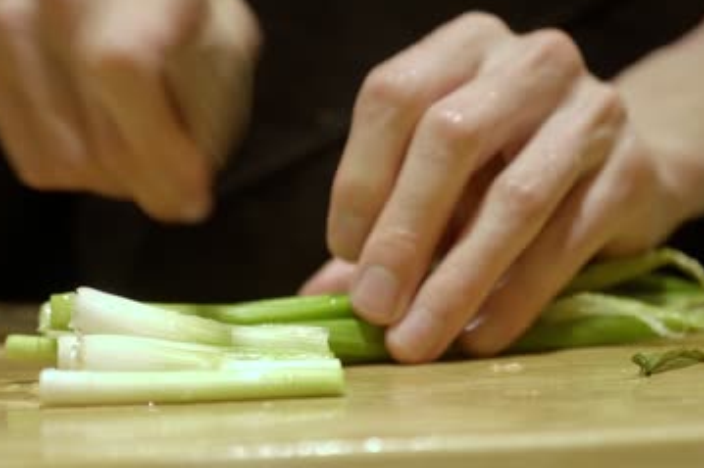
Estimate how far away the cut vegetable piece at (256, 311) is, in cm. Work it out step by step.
Edge pixels: (159, 305), (346, 296)
Real span ≈ 4.8 cm
Apparent span = √((346 − 159)² + (305 − 296)²) = 187 px
Focal length ≈ 2270 px
Distance = focal length × real span ÷ apparent span = 2270 × 4.8 ÷ 187 = 58.3 cm
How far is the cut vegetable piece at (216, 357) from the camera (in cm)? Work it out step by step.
Edge pixels: (56, 359), (337, 359)
Real span ≈ 6.5 cm
Apparent span = 337 − 56 = 281 px
Distance = focal length × real span ÷ apparent span = 2270 × 6.5 ÷ 281 = 52.5 cm
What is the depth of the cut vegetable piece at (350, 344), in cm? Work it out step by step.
Edge pixels: (300, 323), (389, 358)
Real span ≈ 2.4 cm
Apparent span = √((389 − 300)² + (358 − 323)²) = 96 px
Distance = focal length × real span ÷ apparent span = 2270 × 2.4 ÷ 96 = 56.8 cm
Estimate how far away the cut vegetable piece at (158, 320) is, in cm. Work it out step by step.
Edge pixels: (72, 309), (231, 328)
Real span ≈ 3.8 cm
Apparent span = √((231 − 72)² + (328 − 309)²) = 160 px
Distance = focal length × real span ÷ apparent span = 2270 × 3.8 ÷ 160 = 53.9 cm
